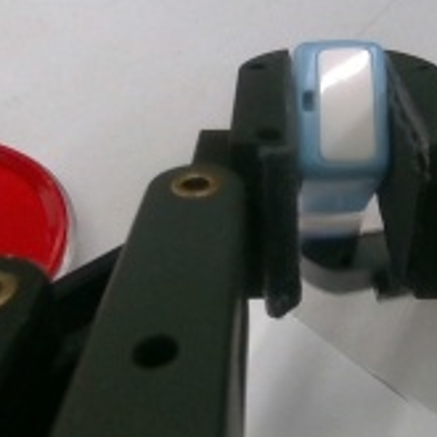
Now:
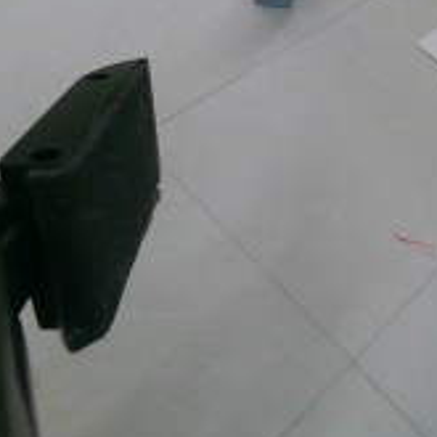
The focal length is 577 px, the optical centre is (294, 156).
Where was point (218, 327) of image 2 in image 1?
out of view
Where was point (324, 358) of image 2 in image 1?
out of view
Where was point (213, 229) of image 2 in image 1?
out of view
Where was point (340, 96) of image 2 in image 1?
out of view
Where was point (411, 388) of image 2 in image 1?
out of view
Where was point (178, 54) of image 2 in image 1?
out of view
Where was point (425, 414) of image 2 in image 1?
out of view
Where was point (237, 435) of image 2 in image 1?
out of view
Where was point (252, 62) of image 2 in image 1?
out of view
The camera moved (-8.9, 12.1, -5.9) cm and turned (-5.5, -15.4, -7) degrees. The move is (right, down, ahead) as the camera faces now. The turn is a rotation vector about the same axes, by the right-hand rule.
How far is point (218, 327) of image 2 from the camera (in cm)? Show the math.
Match in image 1: out of view, so can't triangulate
Depth by eye ≈ 15.0 cm
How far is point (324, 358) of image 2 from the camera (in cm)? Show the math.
Match in image 1: out of view, so can't triangulate
Depth by eye ≈ 15.0 cm
